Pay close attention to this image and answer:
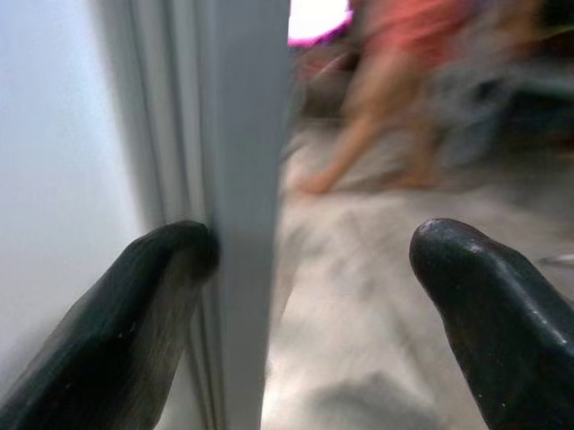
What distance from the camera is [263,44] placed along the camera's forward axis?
74 mm

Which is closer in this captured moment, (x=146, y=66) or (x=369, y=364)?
(x=146, y=66)

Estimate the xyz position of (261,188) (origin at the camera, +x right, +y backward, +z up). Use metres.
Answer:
(-0.007, -0.091, 0.006)

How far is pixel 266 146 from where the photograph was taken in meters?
0.086

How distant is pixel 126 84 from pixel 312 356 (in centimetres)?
93.2

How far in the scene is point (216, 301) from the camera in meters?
0.110

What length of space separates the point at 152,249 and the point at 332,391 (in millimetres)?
901

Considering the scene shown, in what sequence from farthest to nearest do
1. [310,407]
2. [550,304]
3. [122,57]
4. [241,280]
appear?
1. [310,407]
2. [241,280]
3. [122,57]
4. [550,304]

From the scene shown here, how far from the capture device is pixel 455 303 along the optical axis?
3.29 inches

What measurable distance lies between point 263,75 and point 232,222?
0.123ft

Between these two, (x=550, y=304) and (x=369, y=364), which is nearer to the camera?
(x=550, y=304)

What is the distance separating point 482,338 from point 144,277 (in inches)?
2.66

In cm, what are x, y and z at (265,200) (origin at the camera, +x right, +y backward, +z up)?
(-0.7, -9.4, 0.4)

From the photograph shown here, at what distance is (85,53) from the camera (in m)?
0.082

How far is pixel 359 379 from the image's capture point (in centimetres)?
89.1

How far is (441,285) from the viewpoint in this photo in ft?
0.294

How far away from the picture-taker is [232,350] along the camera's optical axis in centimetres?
12.8

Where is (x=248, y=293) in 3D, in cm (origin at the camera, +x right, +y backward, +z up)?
(-1.3, -11.3, -2.5)

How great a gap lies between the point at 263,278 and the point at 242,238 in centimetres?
1.9

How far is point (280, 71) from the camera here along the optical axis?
0.255ft

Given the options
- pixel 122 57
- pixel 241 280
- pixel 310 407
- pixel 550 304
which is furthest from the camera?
pixel 310 407
